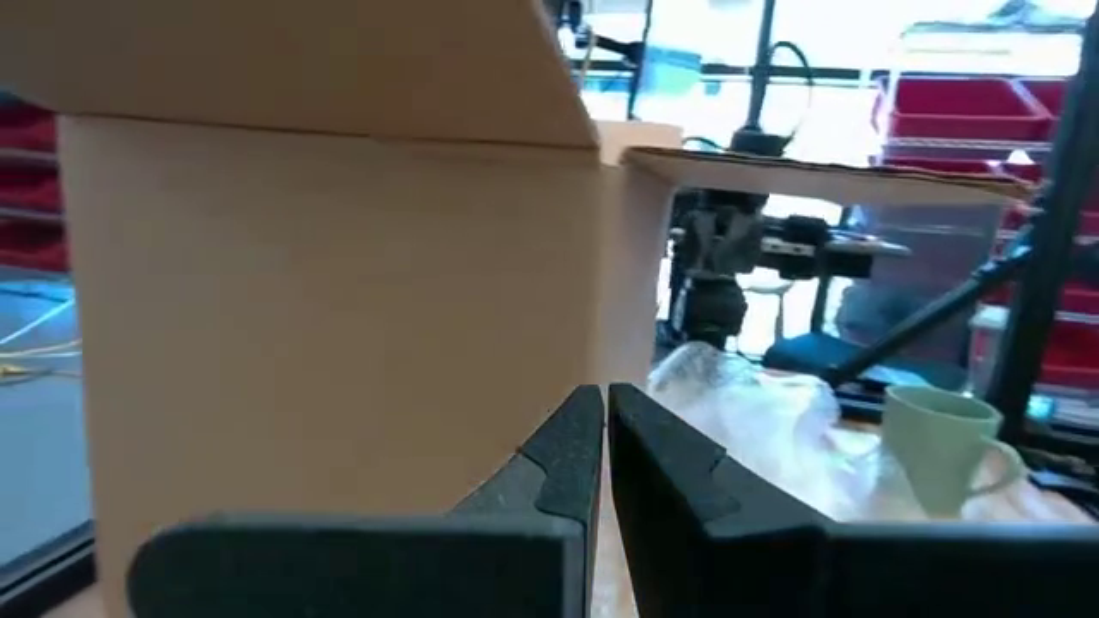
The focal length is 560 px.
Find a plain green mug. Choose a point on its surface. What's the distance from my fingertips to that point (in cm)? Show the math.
Where the fingertips would meet: pixel (605, 412), depth: about 11.0 cm
Plain green mug: pixel (940, 448), depth: about 47.6 cm
Forward = object depth - fingertip depth = 47.6 - 11.0 = 36.6 cm
Right of the fingertips: about 32.4 cm
Down from the fingertips: about 9.7 cm
Total distance = sqrt(forward^2 + right^2 + down^2) = sqrt(36.6^2 + 32.4^2 + 9.7^2) = 49.8 cm
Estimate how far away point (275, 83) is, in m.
0.178
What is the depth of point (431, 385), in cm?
21.6
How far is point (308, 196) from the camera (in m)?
0.215
